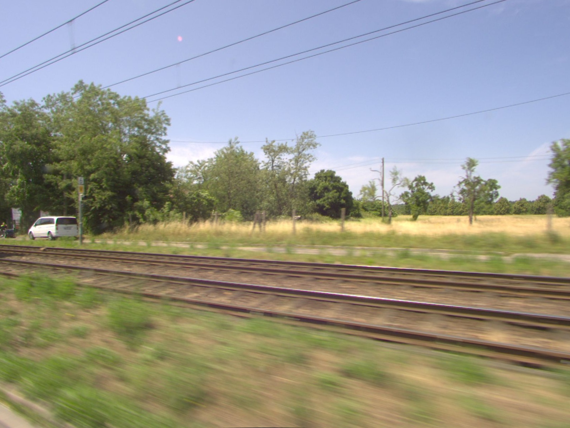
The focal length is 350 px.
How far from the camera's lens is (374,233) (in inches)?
738

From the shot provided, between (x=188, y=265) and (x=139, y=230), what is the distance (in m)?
18.1

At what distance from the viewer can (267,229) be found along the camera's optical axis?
21.6 metres

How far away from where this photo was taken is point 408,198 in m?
54.6

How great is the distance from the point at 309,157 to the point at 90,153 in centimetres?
3322

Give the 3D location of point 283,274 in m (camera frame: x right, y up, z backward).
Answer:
(-0.05, -1.47, -8.80)

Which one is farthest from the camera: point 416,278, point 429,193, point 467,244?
point 429,193

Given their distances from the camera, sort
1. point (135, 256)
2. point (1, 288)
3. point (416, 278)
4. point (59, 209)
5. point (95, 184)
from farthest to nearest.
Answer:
point (59, 209)
point (95, 184)
point (135, 256)
point (416, 278)
point (1, 288)

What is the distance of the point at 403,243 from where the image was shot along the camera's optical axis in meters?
16.8

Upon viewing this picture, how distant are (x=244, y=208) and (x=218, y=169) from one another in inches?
338

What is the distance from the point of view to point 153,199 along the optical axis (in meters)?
30.1

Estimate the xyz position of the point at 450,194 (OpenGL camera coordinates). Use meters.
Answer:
(24.08, 2.64, -52.58)

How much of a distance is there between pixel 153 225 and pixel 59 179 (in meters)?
13.0

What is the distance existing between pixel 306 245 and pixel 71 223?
2058 centimetres

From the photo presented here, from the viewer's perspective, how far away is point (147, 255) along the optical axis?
13.5 metres

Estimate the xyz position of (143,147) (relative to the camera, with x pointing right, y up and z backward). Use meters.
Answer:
(-13.54, 6.08, -32.83)

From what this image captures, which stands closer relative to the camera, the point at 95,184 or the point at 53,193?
the point at 95,184

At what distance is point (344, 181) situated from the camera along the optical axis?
240ft

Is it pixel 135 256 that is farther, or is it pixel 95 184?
pixel 95 184

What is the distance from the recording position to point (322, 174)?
72.7 metres

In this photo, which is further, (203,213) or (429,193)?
(429,193)

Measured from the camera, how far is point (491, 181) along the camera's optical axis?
47.9 meters

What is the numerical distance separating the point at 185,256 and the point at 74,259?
430cm
